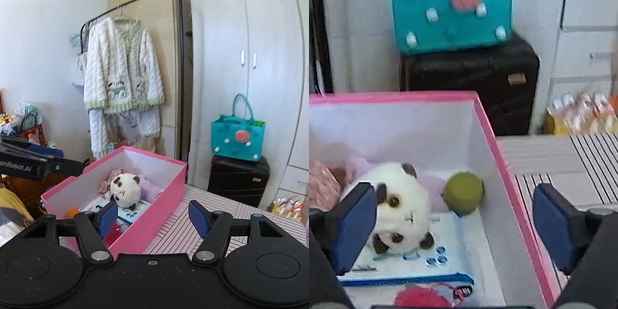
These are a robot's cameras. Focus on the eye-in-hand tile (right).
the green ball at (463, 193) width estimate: 41 millimetres.
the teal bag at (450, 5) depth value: 998 millimetres.
